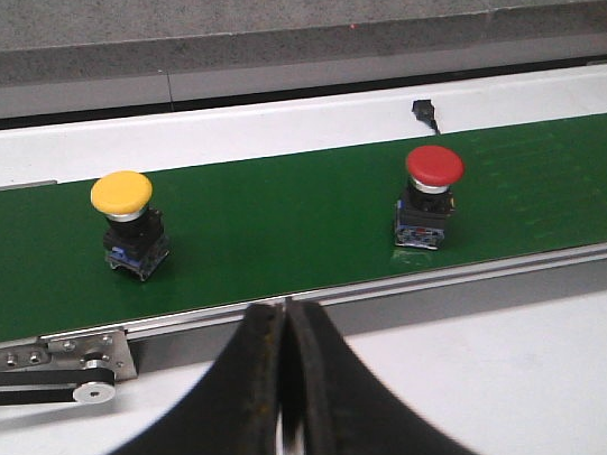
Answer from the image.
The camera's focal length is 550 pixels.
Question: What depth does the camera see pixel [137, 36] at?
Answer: 565 mm

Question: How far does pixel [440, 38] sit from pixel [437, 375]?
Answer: 395 mm

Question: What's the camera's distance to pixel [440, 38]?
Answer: 637 mm

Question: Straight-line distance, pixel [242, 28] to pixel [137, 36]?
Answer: 110 mm

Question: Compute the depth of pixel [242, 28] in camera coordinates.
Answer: 582 mm

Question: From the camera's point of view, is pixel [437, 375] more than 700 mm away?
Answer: No

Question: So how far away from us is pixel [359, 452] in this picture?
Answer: 66 mm

